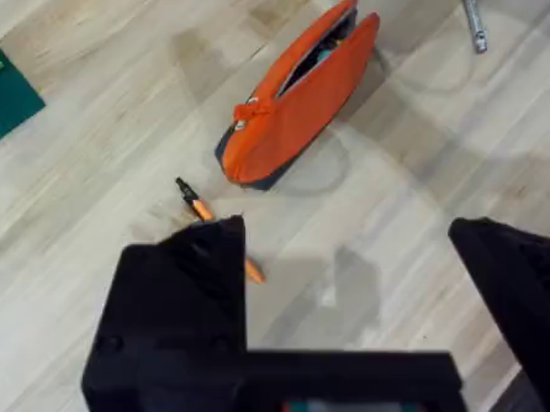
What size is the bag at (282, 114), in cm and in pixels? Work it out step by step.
Physical size ≈ 22.2 cm
Edges: (227, 178), (369, 14)
Size in pixels = √((369 - 227)² + (178 - 14)²) = 217 px
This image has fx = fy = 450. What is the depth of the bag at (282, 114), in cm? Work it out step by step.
Distance = focal length · physical size / size in pixels = 450 · 22.2 / 217 = 46.0 cm
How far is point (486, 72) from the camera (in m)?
0.540
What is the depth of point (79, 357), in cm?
45.9
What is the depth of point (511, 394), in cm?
46.2
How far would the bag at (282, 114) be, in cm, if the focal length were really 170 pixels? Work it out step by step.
Distance = focal length · physical size / size in pixels = 170 · 22.2 / 217 = 17.4 cm
